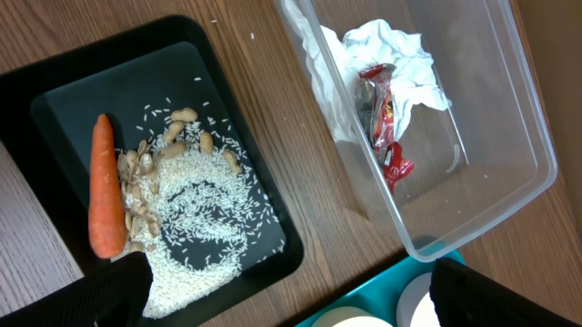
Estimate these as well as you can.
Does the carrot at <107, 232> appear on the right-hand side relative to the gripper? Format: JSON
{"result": false}

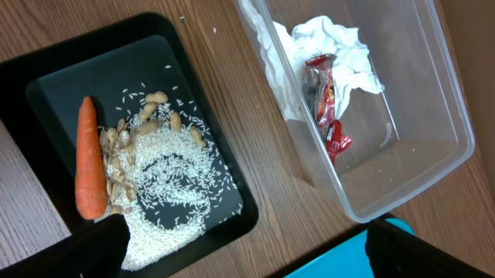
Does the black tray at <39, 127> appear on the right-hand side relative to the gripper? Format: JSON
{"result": false}

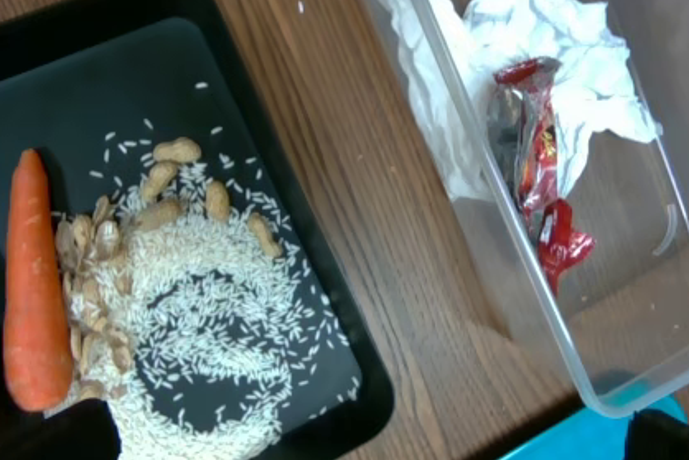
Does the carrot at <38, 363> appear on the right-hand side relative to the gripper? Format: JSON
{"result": false}

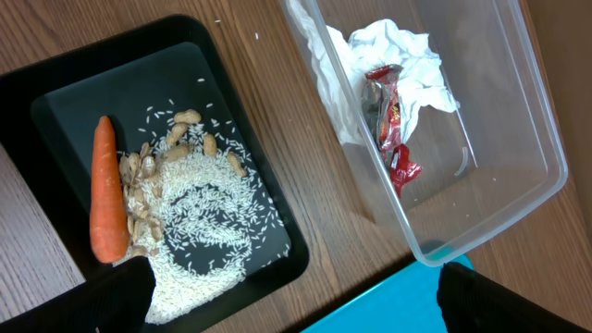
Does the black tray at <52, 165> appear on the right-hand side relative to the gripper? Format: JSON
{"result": false}

